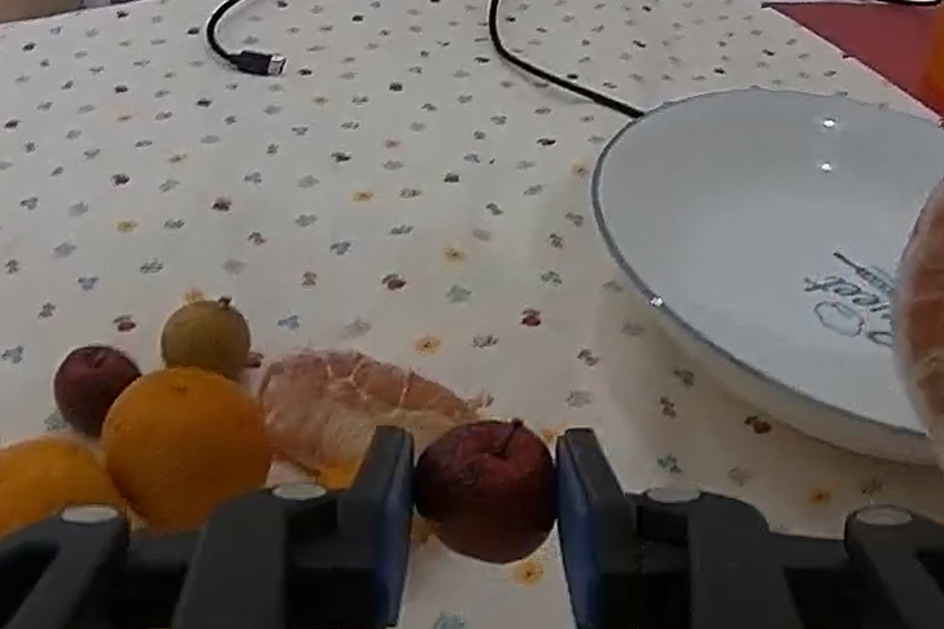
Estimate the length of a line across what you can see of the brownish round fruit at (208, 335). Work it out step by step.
True size ≈ 2.6 cm
Edges: (163, 328), (251, 343)
Apparent size = √((251 − 163)² + (343 − 328)²) = 89 px
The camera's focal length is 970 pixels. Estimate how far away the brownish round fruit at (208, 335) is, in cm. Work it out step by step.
Depth = focal length × true size / apparent size = 970 × 2.6 / 89 = 28.3 cm
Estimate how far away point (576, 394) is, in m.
0.28
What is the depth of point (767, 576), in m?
0.09
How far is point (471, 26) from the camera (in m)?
0.53
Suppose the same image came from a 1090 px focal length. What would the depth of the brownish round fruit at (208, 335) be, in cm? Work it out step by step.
Depth = focal length × true size / apparent size = 1090 × 2.6 / 89 = 31.8 cm
